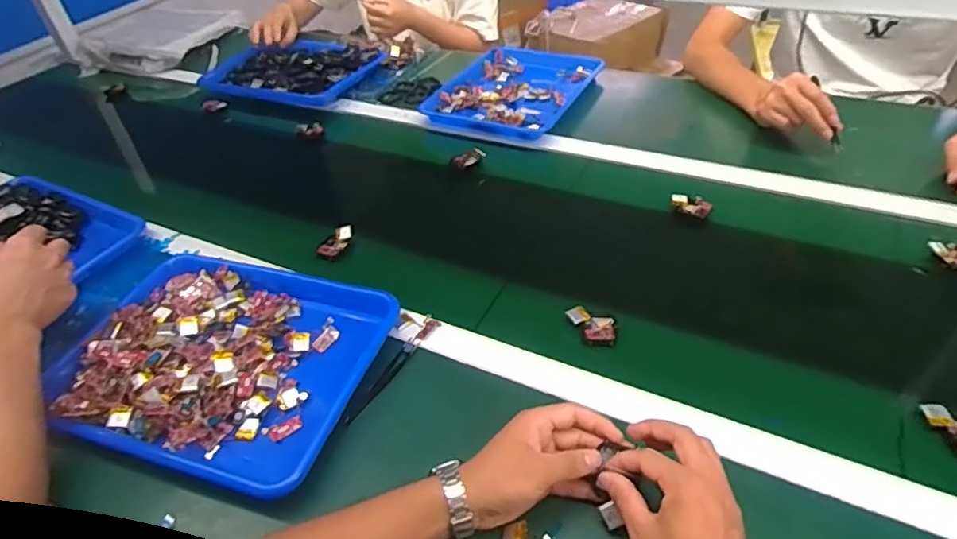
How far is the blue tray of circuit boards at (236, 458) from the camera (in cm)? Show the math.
Edges: (75, 343), (333, 428)
Actual size parallel to the image plane ≈ 29.6 cm
Size in pixels = sqrt((333 - 75)^2 + (428 - 343)^2) = 272 px
Focal length ≈ 570 px
Distance from the camera = focal length * actual size / size in pixels = 570 * 29.6 / 272 = 62.0 cm
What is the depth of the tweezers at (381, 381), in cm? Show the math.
Edges: (418, 341), (343, 419)
Actual size parallel to the image plane ≈ 11.5 cm
Size in pixels = sqrt((418 - 343)^2 + (419 - 341)^2) = 108 px
Distance from the camera = focal length * actual size / size in pixels = 570 * 11.5 / 108 = 60.7 cm
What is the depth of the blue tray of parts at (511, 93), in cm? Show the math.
Edges: (418, 110), (604, 64)
Actual size parallel to the image plane ≈ 35.8 cm
Size in pixels = sqrt((604 - 418)^2 + (110 - 64)^2) = 192 px
Distance from the camera = focal length * actual size / size in pixels = 570 * 35.8 / 192 = 106.3 cm
